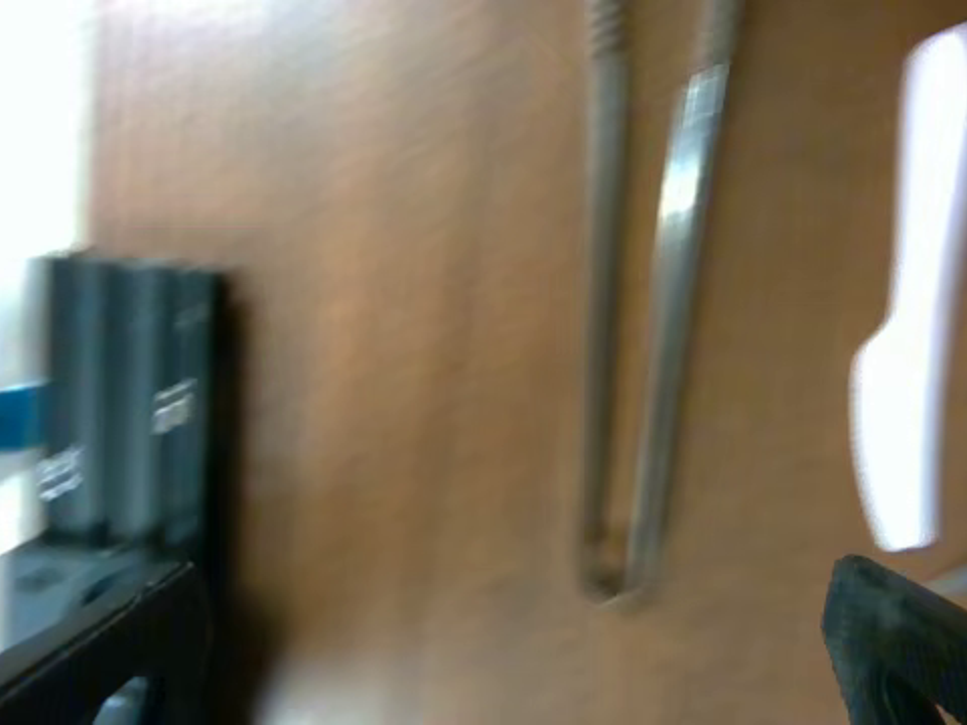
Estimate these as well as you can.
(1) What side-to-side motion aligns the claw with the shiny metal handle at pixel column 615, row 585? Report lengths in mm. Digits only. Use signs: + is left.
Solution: -35
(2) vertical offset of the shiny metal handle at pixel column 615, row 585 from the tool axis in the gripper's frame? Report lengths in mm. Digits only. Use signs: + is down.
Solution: 106
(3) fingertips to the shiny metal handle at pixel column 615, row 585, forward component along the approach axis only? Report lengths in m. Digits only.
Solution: 0.109
